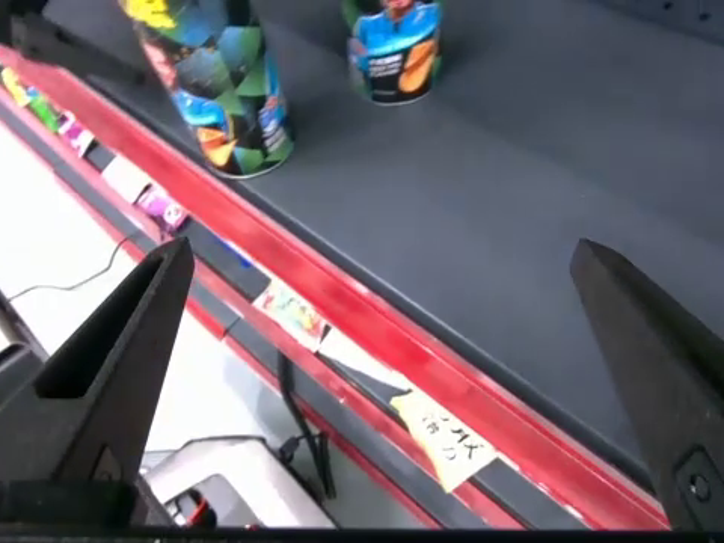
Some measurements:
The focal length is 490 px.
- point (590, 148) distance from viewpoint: 309 millimetres
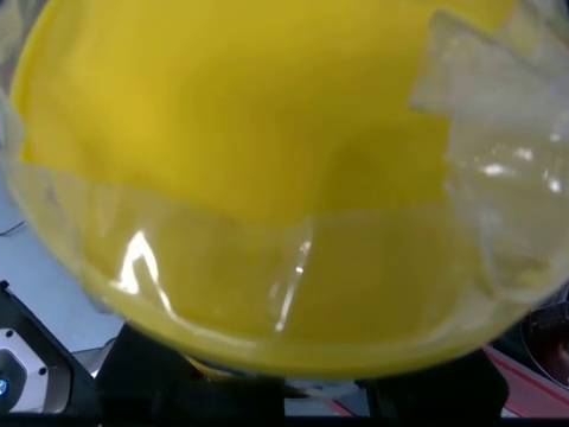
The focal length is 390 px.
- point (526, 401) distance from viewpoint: 256 millimetres
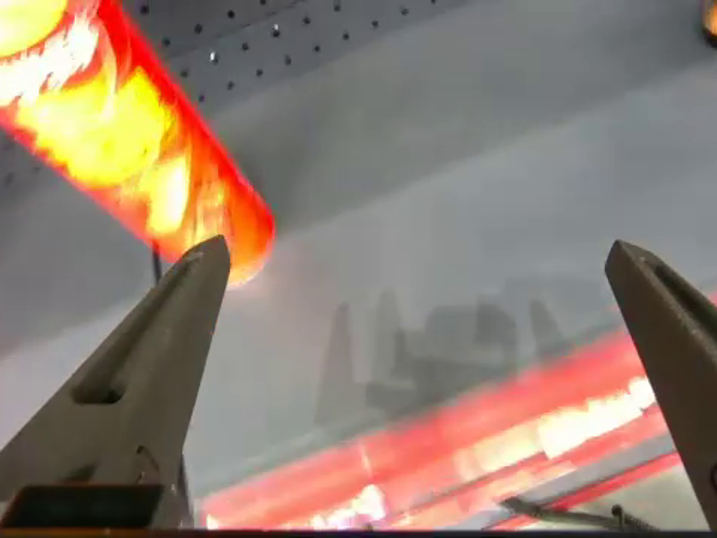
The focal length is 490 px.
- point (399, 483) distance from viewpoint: 248 millimetres
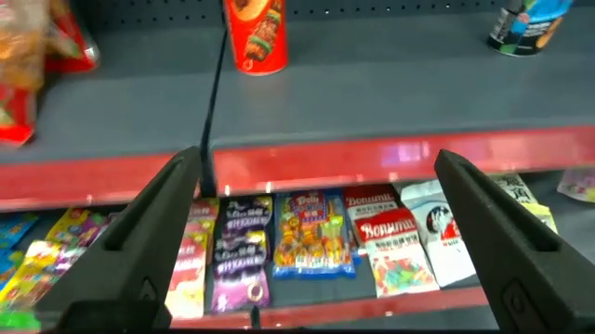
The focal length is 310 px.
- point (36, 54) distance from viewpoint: 348 millimetres
